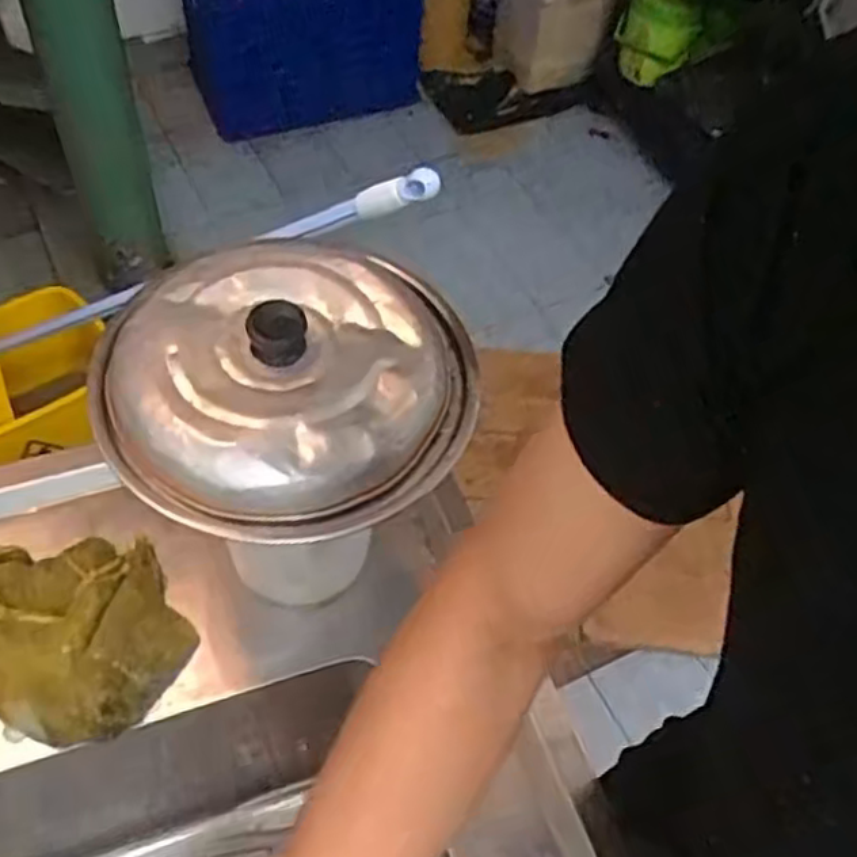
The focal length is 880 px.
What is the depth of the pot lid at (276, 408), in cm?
56.4
